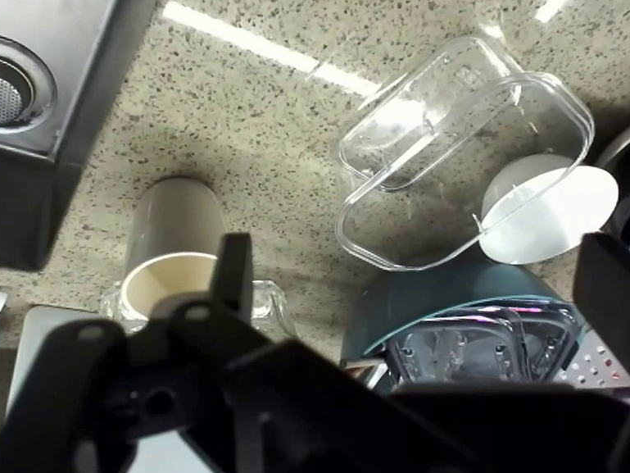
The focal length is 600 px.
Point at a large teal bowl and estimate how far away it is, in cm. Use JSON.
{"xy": [400, 293], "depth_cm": 57.8}
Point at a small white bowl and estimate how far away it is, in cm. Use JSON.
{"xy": [548, 216], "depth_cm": 51.7}
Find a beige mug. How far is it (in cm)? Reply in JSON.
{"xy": [174, 236], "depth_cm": 43.4}
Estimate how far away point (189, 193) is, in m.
0.481
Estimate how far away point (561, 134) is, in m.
0.536
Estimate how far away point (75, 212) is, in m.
0.499
